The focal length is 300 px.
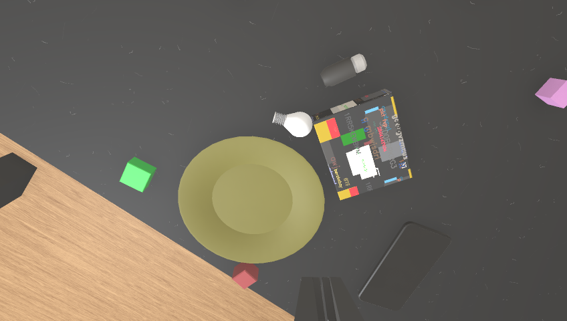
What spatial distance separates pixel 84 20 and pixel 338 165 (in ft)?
1.053

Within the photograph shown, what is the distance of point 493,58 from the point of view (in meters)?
0.330

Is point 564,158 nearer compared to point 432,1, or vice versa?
point 432,1

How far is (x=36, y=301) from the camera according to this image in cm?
168.7

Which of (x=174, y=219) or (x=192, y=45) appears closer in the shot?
(x=192, y=45)

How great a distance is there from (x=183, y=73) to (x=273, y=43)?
107 mm

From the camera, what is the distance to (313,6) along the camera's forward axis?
0.311 m

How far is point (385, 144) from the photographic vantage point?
1.118ft

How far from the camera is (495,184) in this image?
1.278ft

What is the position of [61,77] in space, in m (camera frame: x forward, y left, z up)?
(0.341, 0.256, 0.095)

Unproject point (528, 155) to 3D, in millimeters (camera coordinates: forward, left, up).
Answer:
(374, -308, 6)

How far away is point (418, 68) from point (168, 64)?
28.1 centimetres

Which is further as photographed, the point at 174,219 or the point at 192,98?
the point at 174,219

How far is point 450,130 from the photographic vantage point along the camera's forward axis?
0.362 m

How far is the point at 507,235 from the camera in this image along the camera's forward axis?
1.380 ft

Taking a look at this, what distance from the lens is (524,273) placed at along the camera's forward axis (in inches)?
17.60

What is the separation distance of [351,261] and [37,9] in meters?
0.492
